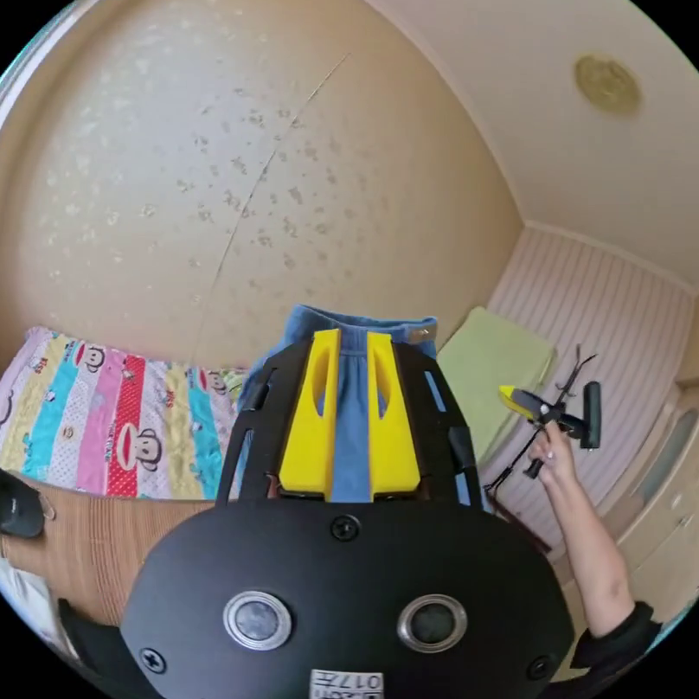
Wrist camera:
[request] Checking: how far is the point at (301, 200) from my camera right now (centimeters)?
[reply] 108 cm.
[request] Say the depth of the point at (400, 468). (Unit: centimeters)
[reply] 7 cm.
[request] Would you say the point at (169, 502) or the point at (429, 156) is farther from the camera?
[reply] The point at (429, 156).
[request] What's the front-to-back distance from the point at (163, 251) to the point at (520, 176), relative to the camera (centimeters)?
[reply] 68 cm.
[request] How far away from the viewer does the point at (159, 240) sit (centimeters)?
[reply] 85 cm.
